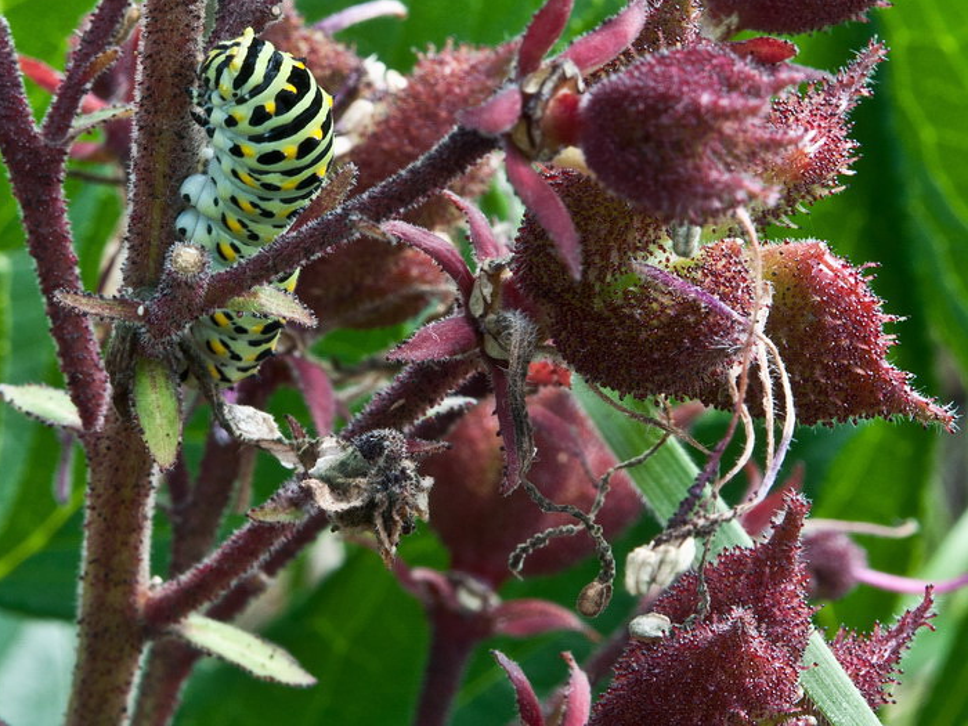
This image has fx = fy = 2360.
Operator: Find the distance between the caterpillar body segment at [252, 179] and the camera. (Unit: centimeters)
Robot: Maybe 18.6 centimeters.
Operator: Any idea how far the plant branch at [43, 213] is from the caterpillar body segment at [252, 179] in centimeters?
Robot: Looks like 1.7 centimeters.
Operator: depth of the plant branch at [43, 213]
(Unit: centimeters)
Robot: 17.9 centimeters or so.
